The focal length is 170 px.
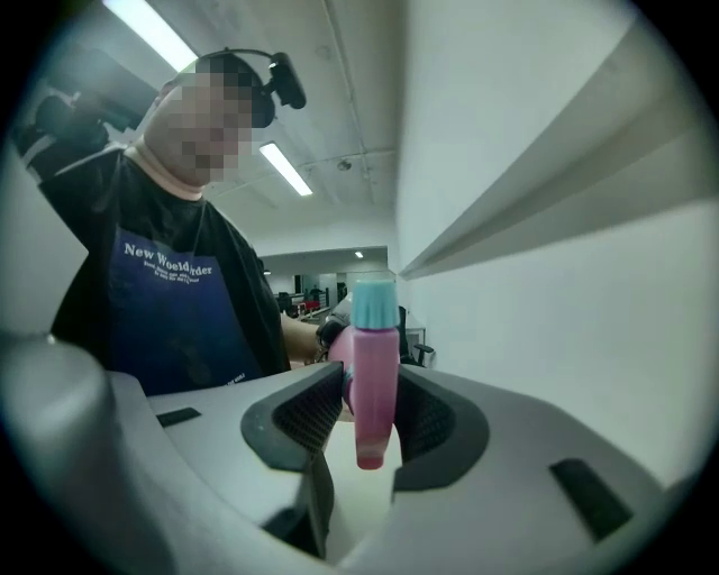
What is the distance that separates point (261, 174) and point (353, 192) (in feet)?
6.080

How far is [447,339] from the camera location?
1.129 m

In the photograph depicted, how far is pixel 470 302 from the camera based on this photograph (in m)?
0.825

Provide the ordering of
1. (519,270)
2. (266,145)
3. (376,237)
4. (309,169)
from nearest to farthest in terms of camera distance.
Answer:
(519,270) → (266,145) → (309,169) → (376,237)

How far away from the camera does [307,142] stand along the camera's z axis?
1.904 m

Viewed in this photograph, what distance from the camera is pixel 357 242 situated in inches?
139.38

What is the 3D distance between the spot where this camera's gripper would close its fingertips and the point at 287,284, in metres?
5.967

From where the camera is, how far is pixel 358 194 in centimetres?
330.4

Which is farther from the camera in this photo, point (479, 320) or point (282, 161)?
point (282, 161)

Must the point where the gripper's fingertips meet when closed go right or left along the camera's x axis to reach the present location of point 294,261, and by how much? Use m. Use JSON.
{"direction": "left", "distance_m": 2.332}

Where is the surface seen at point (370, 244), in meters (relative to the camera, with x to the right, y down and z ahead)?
(0.154, -0.824, 3.504)

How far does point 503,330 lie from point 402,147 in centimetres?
190.7

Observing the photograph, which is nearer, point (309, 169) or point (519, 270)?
point (519, 270)

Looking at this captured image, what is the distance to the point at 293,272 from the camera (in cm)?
550.9

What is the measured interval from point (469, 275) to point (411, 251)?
0.855 meters

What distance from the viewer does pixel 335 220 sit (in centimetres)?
362.5

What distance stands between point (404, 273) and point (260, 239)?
3550 mm

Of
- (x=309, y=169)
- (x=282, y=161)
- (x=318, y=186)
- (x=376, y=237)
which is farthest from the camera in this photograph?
(x=376, y=237)

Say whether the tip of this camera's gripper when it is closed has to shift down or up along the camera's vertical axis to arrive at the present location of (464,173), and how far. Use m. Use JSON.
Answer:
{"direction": "up", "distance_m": 0.428}

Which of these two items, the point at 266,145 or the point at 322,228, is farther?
the point at 322,228

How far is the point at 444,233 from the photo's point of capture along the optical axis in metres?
0.764

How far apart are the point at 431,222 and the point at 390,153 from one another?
1863 millimetres

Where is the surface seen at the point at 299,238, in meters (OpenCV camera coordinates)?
(-1.469, -1.032, 3.694)

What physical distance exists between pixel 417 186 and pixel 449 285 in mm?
788

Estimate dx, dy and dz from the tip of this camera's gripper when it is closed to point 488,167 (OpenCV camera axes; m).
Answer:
(0.340, -0.360, 0.227)

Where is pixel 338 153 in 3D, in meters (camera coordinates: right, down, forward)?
(-0.368, -1.978, 2.180)

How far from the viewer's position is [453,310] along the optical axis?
3.460ft
